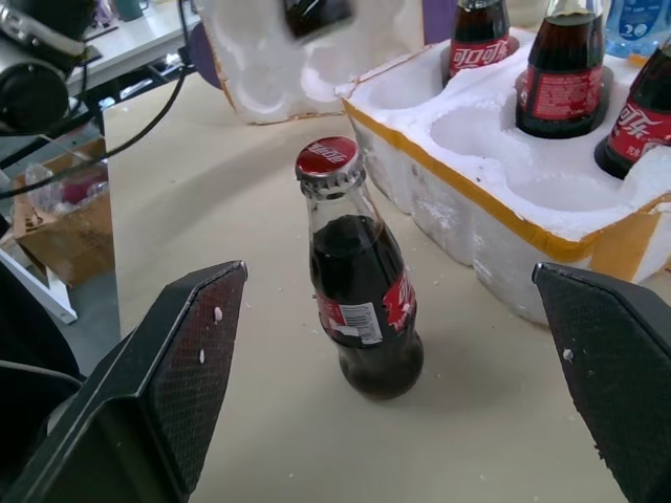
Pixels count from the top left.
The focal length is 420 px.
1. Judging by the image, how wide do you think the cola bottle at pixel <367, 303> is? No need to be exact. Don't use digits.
Five centimetres
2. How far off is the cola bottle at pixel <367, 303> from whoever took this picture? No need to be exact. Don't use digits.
Twenty centimetres
